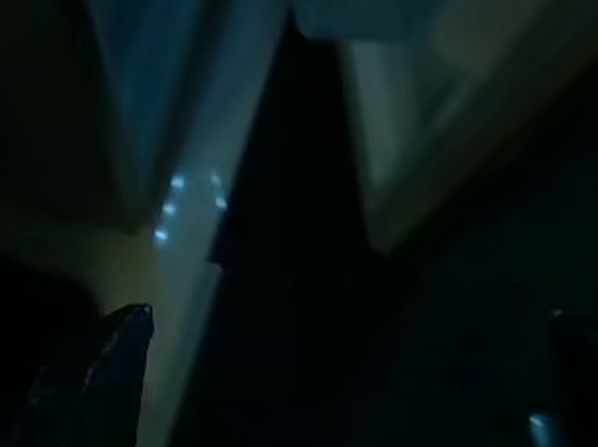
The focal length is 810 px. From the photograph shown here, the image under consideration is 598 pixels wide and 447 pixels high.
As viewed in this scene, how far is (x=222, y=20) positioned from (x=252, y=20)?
2.5 centimetres

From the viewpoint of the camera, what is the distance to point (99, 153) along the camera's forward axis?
50.4 cm

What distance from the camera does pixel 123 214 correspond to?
0.600 metres

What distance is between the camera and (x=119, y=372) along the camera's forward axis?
0.304 feet

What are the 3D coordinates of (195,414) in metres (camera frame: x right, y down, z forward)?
(-0.078, 0.143, 0.593)

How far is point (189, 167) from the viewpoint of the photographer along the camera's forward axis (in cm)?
63.6

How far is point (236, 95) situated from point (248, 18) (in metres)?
0.070

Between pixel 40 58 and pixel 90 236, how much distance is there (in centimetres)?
23.7

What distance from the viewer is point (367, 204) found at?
24.74 inches

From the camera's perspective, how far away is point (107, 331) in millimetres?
96

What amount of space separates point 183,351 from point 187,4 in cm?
26.0

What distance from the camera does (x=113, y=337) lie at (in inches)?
3.69

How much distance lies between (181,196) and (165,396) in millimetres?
154

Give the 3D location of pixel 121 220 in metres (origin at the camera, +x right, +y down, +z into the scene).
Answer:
(-0.134, -0.002, 0.606)

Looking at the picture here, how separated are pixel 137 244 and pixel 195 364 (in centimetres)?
10.3

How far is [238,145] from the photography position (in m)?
0.644

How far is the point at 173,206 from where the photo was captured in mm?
628

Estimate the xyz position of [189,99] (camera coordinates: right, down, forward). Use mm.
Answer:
(-89, -99, 648)
